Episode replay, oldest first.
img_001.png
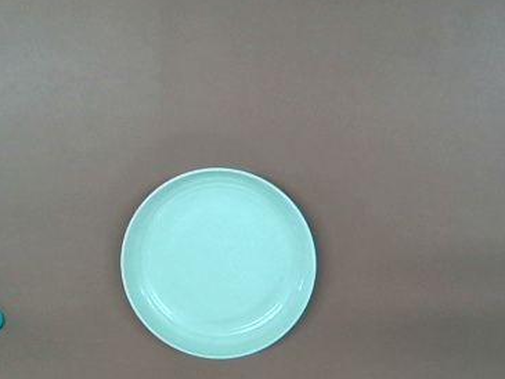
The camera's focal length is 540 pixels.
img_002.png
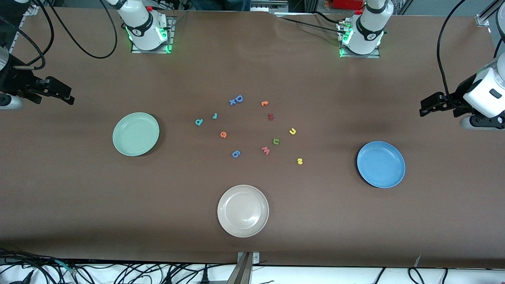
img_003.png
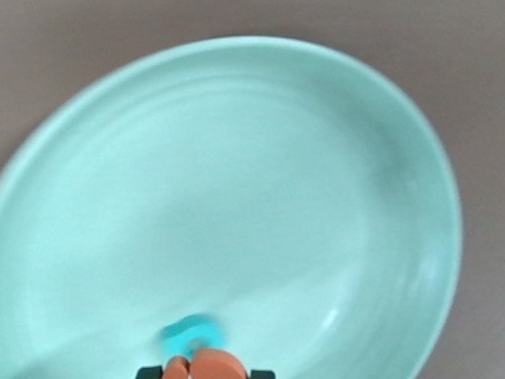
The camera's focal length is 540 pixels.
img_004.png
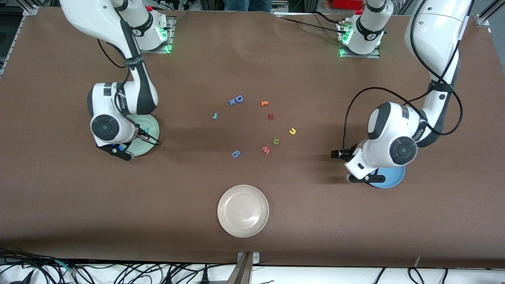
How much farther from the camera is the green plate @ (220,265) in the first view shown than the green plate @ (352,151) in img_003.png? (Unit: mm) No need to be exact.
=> 340
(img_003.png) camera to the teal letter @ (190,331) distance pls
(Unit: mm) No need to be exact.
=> 219
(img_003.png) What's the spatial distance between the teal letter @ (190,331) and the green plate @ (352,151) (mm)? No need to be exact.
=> 99
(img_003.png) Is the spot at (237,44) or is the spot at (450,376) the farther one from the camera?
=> spot at (450,376)
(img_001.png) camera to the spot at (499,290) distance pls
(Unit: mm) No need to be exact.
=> 562
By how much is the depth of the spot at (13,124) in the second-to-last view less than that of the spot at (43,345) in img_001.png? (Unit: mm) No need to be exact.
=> 397
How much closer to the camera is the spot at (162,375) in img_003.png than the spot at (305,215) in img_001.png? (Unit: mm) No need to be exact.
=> 409
